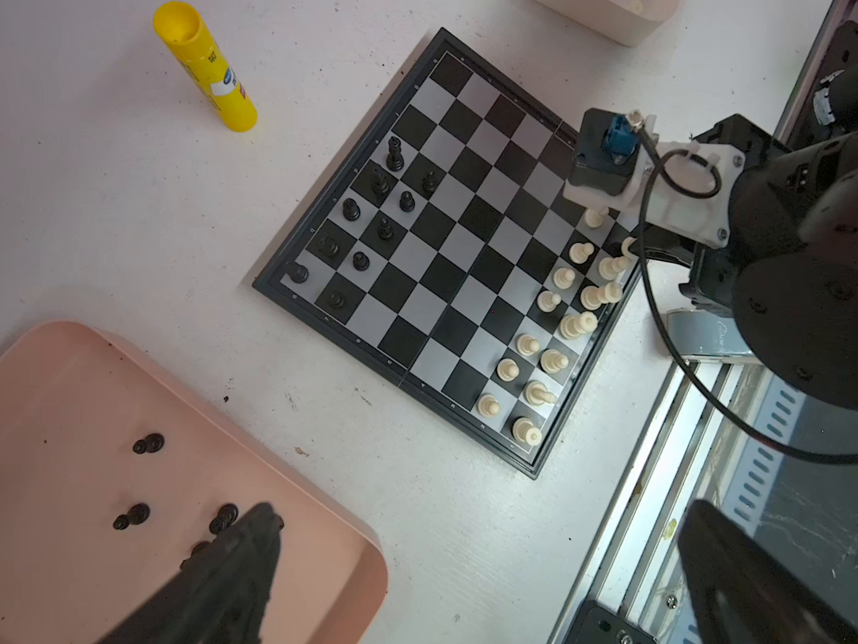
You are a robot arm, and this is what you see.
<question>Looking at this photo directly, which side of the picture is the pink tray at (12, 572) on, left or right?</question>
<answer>Left.</answer>
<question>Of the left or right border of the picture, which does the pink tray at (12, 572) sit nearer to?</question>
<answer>Left.</answer>
